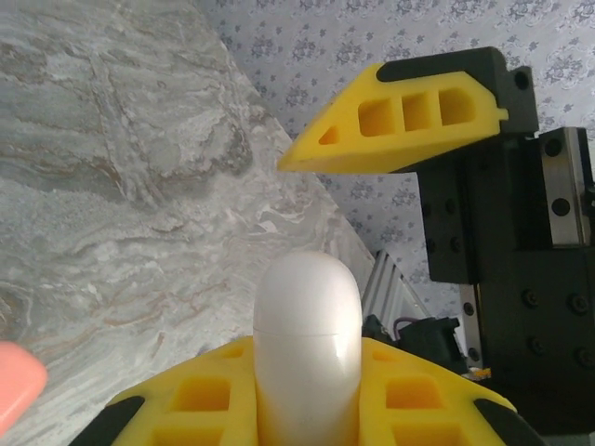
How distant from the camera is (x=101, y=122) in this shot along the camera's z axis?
1.233 ft

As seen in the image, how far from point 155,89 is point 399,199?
0.503 metres

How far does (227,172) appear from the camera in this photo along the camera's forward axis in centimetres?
50.2

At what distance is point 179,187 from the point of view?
420 mm

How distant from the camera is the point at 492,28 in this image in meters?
0.584

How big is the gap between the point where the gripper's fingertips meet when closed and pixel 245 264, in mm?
360

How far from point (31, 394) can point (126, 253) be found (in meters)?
0.135

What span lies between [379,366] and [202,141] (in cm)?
45.9

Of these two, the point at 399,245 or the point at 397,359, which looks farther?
the point at 399,245

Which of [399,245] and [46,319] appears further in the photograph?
[399,245]

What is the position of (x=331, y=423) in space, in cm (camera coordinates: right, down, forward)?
(0.7, 3.7, 6.7)

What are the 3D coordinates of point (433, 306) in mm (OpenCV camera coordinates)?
(313, 188, 823)

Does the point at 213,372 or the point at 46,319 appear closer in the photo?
the point at 213,372

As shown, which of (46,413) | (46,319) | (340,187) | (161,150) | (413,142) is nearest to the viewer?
(413,142)

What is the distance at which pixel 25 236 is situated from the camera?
27.3 cm

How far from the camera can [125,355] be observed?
291 mm

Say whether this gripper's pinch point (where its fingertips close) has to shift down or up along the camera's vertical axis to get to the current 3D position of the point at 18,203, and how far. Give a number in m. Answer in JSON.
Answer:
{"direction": "up", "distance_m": 0.050}

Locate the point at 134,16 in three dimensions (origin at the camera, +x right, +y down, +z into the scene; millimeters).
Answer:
(-224, -287, 501)

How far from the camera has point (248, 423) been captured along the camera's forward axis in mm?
63

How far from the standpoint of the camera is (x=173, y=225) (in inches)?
15.27

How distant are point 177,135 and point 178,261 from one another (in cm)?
17.5

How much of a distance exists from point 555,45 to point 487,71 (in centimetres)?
61.7

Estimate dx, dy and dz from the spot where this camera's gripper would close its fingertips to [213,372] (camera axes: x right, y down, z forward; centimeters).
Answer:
(-1.9, -0.4, -1.9)

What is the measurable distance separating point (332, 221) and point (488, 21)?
41.4cm

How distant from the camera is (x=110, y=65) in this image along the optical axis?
42.3 cm

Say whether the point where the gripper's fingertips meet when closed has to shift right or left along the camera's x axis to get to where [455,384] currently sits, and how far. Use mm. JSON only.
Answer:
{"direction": "right", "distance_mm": 29}

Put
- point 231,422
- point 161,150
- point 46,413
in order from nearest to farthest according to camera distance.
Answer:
point 231,422 → point 46,413 → point 161,150
